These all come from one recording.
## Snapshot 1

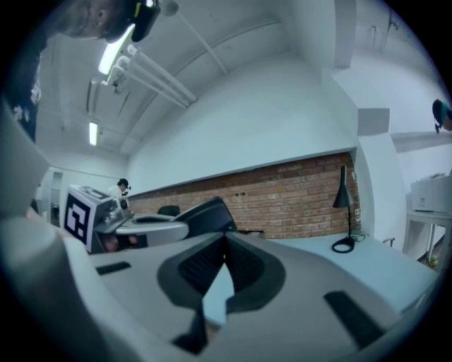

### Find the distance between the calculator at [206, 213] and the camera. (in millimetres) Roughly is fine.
169 millimetres

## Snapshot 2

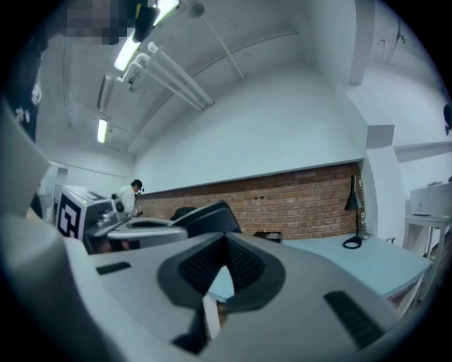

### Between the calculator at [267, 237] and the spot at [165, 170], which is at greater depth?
the spot at [165, 170]

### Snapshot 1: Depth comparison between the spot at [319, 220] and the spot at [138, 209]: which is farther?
the spot at [138, 209]

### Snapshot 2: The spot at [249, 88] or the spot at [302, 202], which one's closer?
the spot at [302, 202]

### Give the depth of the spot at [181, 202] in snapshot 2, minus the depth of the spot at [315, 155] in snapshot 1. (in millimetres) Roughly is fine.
965 millimetres

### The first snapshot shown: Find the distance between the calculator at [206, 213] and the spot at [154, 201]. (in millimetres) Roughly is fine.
2216 millimetres

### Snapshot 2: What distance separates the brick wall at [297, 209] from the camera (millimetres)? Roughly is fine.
867 millimetres

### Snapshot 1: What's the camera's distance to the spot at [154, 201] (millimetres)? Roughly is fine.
1834 millimetres

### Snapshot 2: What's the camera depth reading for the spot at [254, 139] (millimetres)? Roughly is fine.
1054 millimetres

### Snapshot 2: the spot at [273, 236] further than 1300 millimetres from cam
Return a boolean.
false

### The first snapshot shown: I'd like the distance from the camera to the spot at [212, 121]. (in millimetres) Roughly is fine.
1159 millimetres

